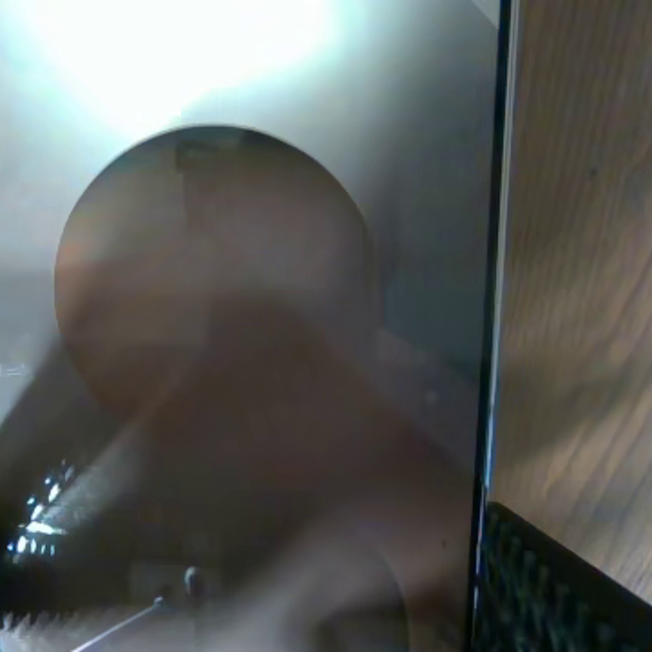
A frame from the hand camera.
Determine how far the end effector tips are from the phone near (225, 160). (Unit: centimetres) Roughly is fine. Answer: 6 centimetres
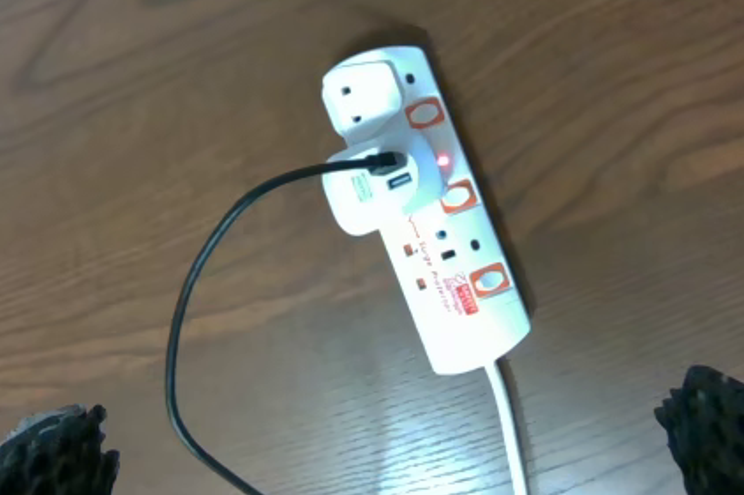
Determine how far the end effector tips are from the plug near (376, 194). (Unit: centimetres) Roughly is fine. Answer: 24 centimetres
